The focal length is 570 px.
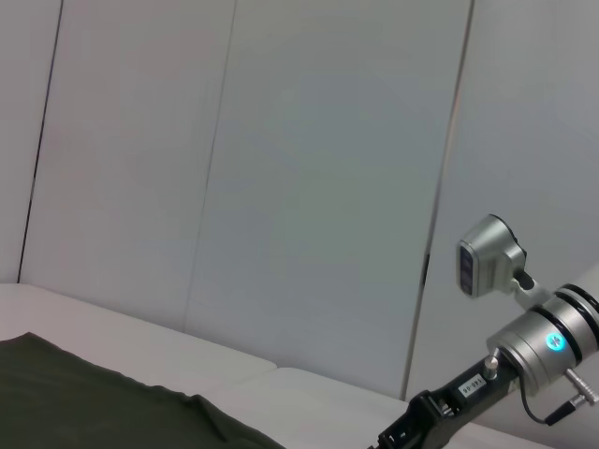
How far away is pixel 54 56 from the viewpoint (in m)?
1.12

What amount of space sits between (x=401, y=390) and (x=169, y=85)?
25.04 inches

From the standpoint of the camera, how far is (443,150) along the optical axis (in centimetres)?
79.0

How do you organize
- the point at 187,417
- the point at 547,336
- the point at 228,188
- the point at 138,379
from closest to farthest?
the point at 547,336
the point at 187,417
the point at 138,379
the point at 228,188

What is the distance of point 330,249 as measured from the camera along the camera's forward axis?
86.1cm

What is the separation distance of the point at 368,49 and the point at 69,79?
599 millimetres

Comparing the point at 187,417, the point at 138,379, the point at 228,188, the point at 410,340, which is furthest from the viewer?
the point at 228,188

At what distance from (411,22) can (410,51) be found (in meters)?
0.04

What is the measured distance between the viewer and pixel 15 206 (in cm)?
111.0

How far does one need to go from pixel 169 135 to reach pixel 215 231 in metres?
0.20

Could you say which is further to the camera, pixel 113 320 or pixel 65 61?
pixel 65 61

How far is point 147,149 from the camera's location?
102.4 centimetres

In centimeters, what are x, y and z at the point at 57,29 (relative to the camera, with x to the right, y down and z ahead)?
(-45.8, -38.8, 112.2)

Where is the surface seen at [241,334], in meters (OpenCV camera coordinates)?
(-0.083, 0.173, 0.928)

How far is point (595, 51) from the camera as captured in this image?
2.329ft

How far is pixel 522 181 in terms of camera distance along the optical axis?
0.74 meters

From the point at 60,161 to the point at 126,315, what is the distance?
0.33m

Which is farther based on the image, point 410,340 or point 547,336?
point 410,340

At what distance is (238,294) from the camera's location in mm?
933

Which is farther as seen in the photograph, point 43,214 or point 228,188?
point 43,214

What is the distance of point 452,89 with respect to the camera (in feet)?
2.58

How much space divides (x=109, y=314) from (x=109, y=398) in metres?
0.41

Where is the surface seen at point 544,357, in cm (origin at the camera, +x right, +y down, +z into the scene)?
(19.5, 10.1, 44.8)
